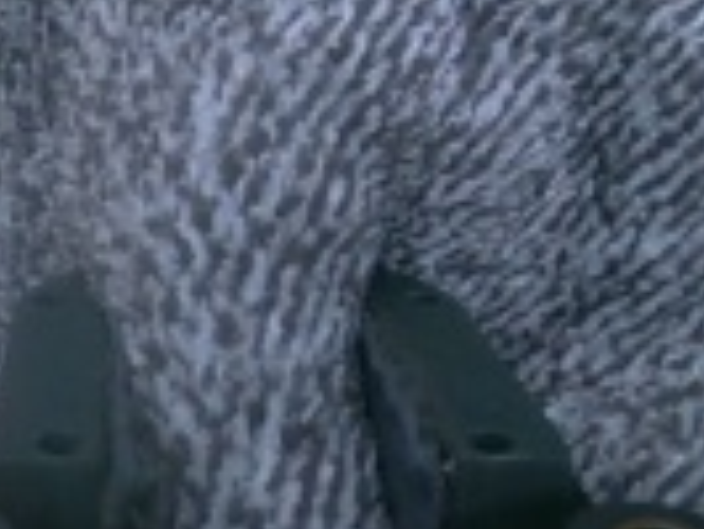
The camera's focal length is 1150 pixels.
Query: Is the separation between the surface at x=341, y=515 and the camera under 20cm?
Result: Yes.
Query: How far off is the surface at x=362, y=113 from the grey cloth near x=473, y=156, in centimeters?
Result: 1.0cm.
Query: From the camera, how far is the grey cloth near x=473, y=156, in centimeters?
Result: 9.9cm.
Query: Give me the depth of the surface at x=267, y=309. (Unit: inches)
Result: 3.5in.
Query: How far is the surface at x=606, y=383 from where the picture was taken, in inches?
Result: 4.0in.
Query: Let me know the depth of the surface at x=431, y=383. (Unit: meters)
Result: 0.083m.
